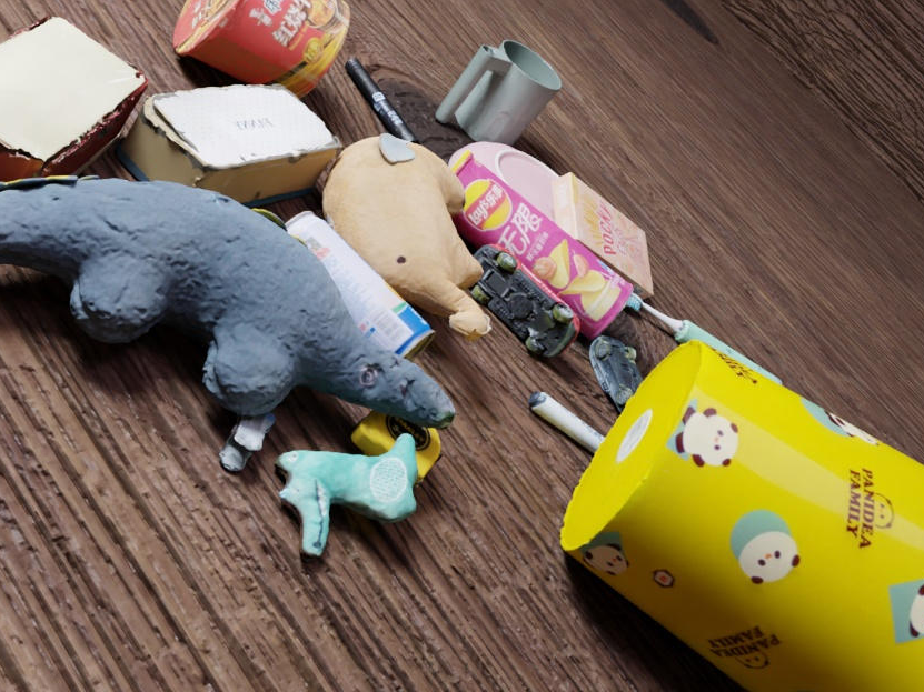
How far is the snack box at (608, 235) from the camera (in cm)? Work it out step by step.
Edge pixels: (552, 185), (651, 270)
Actual size across the view: about 14.0 cm
Apparent size = sqrt((651 - 552)^2 + (270 - 185)^2) = 130 px
Focal length: about 1020 px
Distance from the camera = focal length * actual size / apparent size = 1020 * 14.0 / 130 = 109.8 cm
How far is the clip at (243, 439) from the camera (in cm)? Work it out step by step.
Edge pixels: (264, 414), (231, 472)
Actual size across the view: about 4.1 cm
Apparent size = sqrt((264 - 231)^2 + (472 - 414)^2) = 67 px
Distance from the camera = focal length * actual size / apparent size = 1020 * 4.1 / 67 = 62.4 cm
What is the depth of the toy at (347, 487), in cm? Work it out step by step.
Edge pixels: (279, 495), (416, 475)
Actual size across the view: about 8.7 cm
Apparent size = sqrt((416 - 279)^2 + (495 - 475)^2) = 138 px
Distance from the camera = focal length * actual size / apparent size = 1020 * 8.7 / 138 = 64.3 cm
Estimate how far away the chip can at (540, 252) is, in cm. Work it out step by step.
Edge pixels: (451, 158), (627, 302)
Actual size across the view: about 22.0 cm
Apparent size = sqrt((627 - 451)^2 + (302 - 158)^2) = 227 px
Distance from the camera = focal length * actual size / apparent size = 1020 * 22.0 / 227 = 98.9 cm
